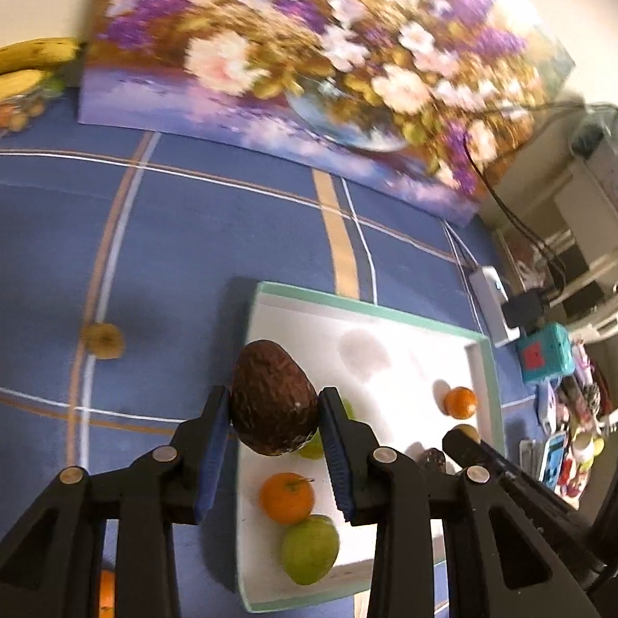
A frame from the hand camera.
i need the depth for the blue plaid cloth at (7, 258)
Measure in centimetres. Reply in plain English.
The range from the camera to the blue plaid cloth at (7, 258) is 18.2 centimetres.
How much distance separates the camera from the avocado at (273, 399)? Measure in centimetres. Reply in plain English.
From the viewpoint of this photo, the avocado at (273, 399) is 10.5 centimetres away.
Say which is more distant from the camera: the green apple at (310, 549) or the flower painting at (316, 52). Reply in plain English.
Given the green apple at (310, 549) and the flower painting at (316, 52), the farther one from the lens is the flower painting.
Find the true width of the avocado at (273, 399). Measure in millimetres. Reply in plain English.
The avocado at (273, 399) has a width of 31 millimetres.
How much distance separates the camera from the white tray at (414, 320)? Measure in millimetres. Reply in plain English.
The distance between the lens and the white tray at (414, 320) is 275 millimetres.
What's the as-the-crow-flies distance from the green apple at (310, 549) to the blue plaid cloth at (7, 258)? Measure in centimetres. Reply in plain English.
Measured in 3D, the distance from the green apple at (310, 549) to the blue plaid cloth at (7, 258) is 29.7 centimetres.
